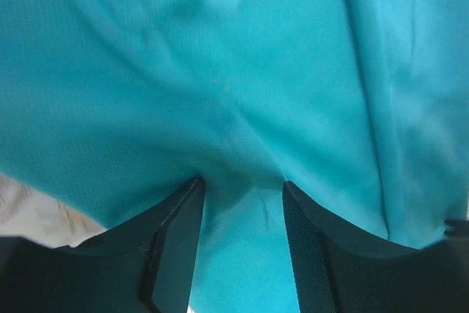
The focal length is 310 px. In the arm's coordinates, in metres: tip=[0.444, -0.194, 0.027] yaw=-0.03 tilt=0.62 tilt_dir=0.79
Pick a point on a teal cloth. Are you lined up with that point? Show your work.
Teal cloth: pixel (322, 74)
Where the gripper would land, going straight down: (234, 180)
Error right in the image ≈ 0.049 m
Error up in the image ≈ 0.048 m
Image right, in the arm's axes = (cos(yaw), sin(yaw)) = (cos(-0.03), sin(-0.03)) = (1.000, -0.030)
Image up, in the arm's axes = (-sin(yaw), cos(yaw)) = (0.030, 1.000)
Move = error right × image right + error up × image up = 0.049 × (1.000, -0.030) + 0.048 × (0.030, 1.000) = (0.050, 0.047) m
New position = tip + move = (0.444, -0.194) + (0.050, 0.047) = (0.494, -0.147) m
Distance to move = √(0.050² + 0.047²) = 0.069 m
Lined up (within 0.02 m)? 0.069 ≥ 0.02, so no
